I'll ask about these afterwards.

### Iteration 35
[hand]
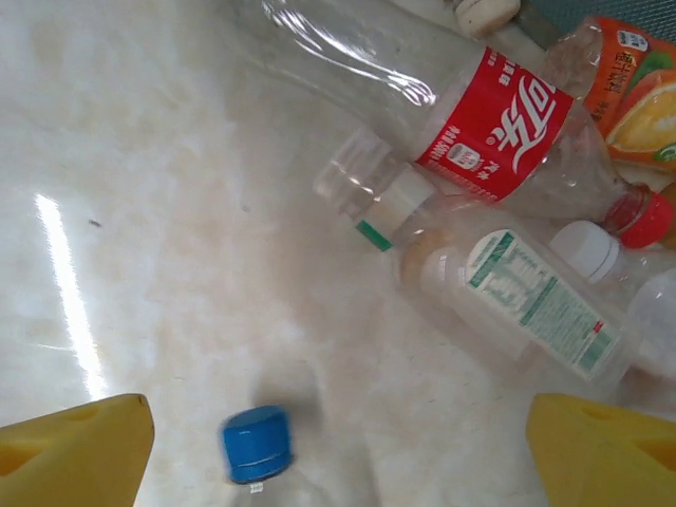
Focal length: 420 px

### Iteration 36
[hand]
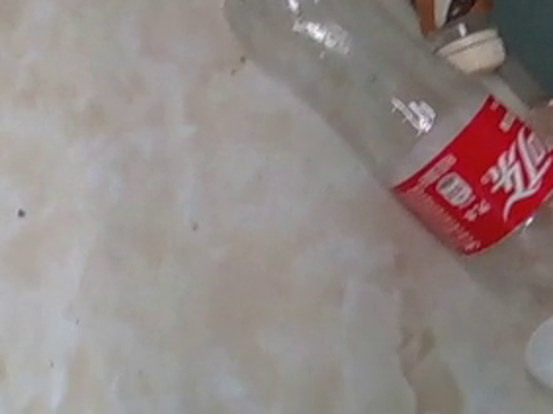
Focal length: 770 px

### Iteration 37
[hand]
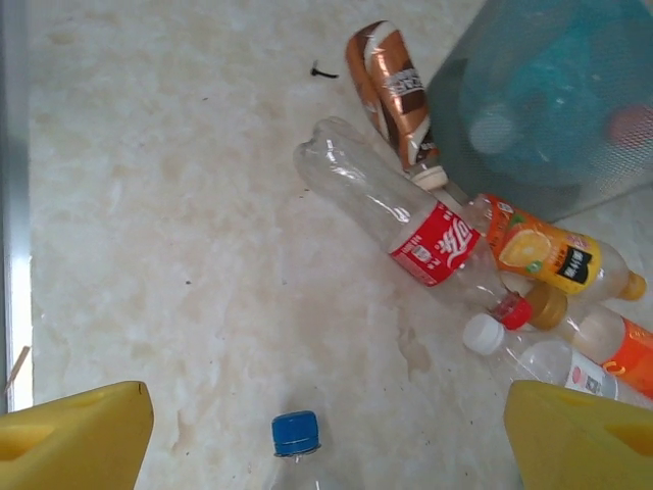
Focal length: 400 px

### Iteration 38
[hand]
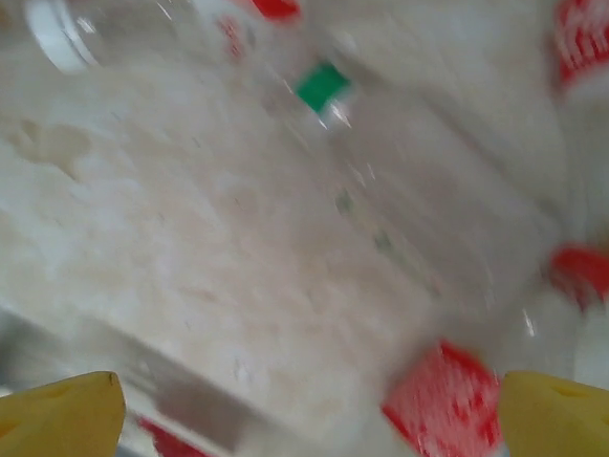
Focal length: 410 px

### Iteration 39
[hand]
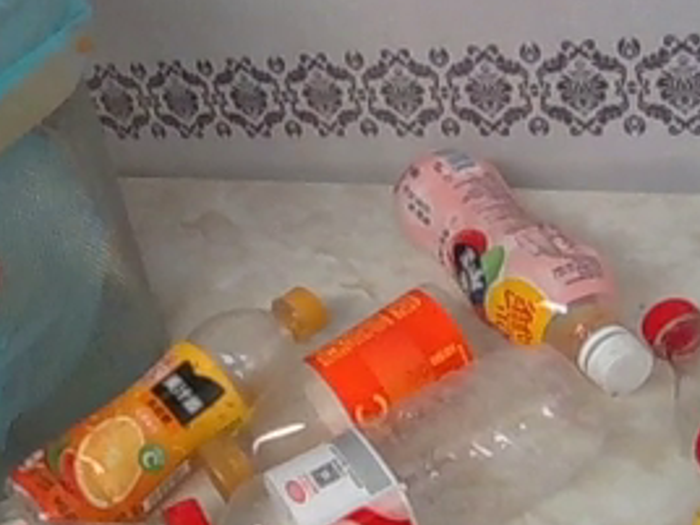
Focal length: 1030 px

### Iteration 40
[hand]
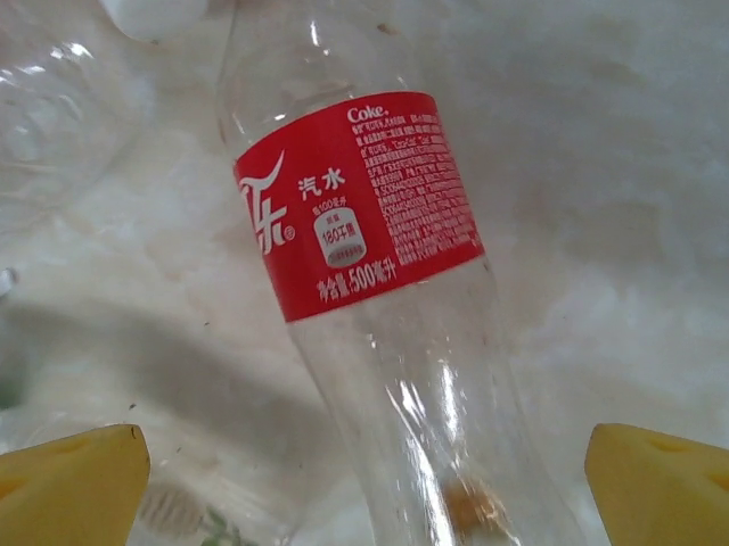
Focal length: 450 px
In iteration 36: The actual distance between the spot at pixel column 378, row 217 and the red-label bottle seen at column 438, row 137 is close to 2 inches.
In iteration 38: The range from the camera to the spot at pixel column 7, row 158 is 9 inches.
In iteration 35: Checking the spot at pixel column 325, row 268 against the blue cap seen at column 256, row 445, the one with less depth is the blue cap seen at column 256, row 445.
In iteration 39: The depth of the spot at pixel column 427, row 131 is 29 inches.
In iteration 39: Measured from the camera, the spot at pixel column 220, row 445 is 21 inches away.
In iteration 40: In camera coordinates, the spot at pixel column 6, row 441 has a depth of 7 inches.
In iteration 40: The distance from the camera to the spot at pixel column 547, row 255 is 7 inches.
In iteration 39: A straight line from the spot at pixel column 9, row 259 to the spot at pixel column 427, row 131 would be 14 inches long.
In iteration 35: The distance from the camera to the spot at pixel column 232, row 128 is 9 inches.
